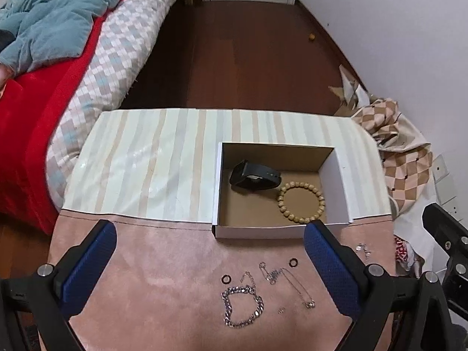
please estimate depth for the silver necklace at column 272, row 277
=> Approximately 0.273 meters.
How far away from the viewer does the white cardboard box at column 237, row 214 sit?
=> Maybe 0.326 meters.
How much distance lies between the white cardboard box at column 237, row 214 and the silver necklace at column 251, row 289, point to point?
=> 0.112 meters or so.
